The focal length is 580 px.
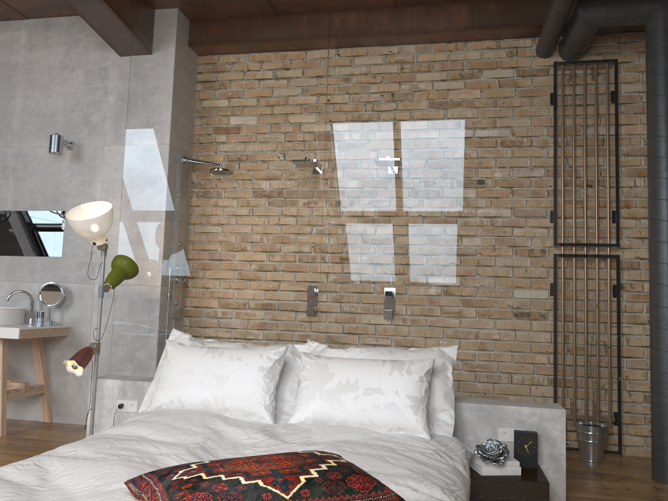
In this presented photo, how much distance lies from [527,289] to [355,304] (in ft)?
3.34

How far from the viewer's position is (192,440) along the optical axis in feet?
8.45

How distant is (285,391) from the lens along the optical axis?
3.20 meters

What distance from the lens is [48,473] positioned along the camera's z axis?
6.71 ft

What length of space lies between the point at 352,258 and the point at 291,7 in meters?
1.72

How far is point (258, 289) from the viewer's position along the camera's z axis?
12.1 feet

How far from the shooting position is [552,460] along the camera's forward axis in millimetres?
3066

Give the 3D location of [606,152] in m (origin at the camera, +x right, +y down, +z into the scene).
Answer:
(2.01, -0.73, 4.28)

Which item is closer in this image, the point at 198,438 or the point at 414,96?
the point at 198,438

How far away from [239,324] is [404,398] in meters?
1.30

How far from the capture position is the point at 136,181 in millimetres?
3934

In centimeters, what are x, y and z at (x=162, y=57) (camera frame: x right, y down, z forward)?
(-118, -133, 398)

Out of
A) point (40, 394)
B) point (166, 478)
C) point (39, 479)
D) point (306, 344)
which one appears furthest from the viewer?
point (40, 394)

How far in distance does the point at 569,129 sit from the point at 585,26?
75cm

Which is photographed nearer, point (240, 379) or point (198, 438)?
point (198, 438)

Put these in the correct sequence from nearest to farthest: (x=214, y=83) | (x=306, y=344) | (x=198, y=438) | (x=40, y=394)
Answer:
(x=198, y=438)
(x=306, y=344)
(x=214, y=83)
(x=40, y=394)

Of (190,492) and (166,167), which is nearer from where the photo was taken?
(190,492)

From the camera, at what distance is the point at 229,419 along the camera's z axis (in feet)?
9.46

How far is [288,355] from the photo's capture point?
3337 millimetres

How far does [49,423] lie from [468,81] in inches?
157

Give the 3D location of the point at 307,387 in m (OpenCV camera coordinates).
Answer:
(-0.14, 0.70, 2.98)

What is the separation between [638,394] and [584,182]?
1.58m

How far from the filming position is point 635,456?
412 centimetres
